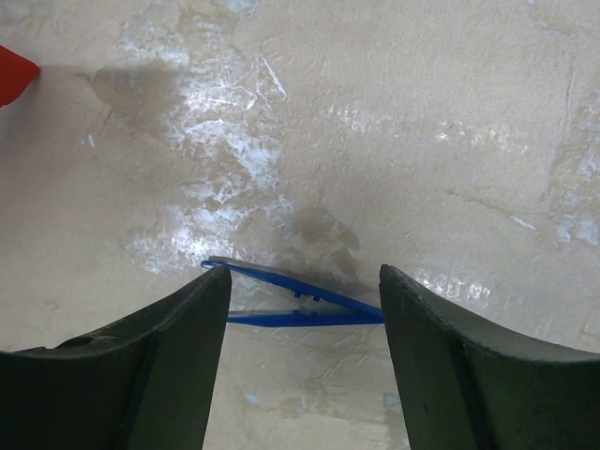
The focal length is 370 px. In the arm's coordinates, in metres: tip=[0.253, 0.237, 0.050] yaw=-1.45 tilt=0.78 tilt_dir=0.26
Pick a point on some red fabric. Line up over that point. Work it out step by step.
Red fabric: pixel (17, 70)
Going straight down, the gripper lands at: (314, 258)
Offset right in the image ≈ -0.137 m
Offset up in the image ≈ 0.090 m
Image right, in the arm's axes = (cos(yaw), sin(yaw)) = (cos(-1.45), sin(-1.45)) = (0.121, -0.993)
Image up, in the arm's axes = (-sin(yaw), cos(yaw)) = (0.993, 0.121)
Move = offset right · image right + offset up · image up = -0.137 · (0.121, -0.993) + 0.090 · (0.993, 0.121) = (0.073, 0.147) m
Goal = tip + move = (0.253, 0.237) + (0.073, 0.147) = (0.326, 0.384) m
Length of the move = √(0.073² + 0.147²) = 0.164 m
Lined up already (within 0.02 m)? 0.164 ≥ 0.02, so no
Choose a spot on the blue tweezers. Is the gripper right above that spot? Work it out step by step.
Blue tweezers: pixel (359, 313)
Going straight down, the gripper lands at: (314, 258)
Offset right in the image ≈ 0.023 m
Offset up in the image ≈ -0.029 m
Image right, in the arm's axes = (cos(yaw), sin(yaw)) = (cos(-1.45), sin(-1.45)) = (0.121, -0.993)
Image up, in the arm's axes = (-sin(yaw), cos(yaw)) = (0.993, 0.121)
Move = offset right · image right + offset up · image up = 0.023 · (0.121, -0.993) + (-0.029) · (0.993, 0.121) = (-0.026, -0.026) m
Goal = tip + move = (0.253, 0.237) + (-0.026, -0.026) = (0.227, 0.211) m
Length of the move = √((-0.026)² + (-0.026)²) = 0.037 m
Lined up (within 0.02 m)? 0.037 ≥ 0.02, so no
